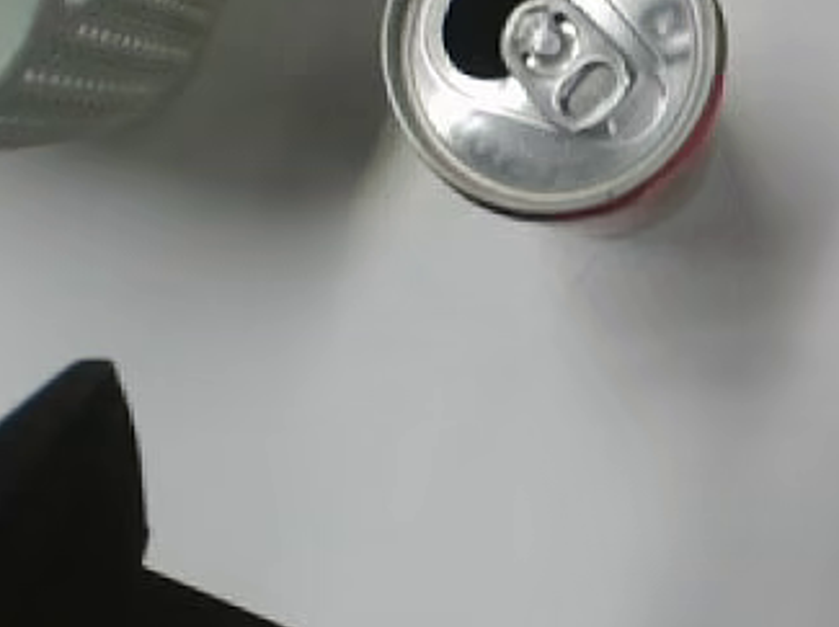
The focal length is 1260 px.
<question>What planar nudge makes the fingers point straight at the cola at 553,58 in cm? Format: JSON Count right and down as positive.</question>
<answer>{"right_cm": 0.8, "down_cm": -1.4}</answer>
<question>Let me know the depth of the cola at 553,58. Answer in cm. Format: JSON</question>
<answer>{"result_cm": 18.7}</answer>
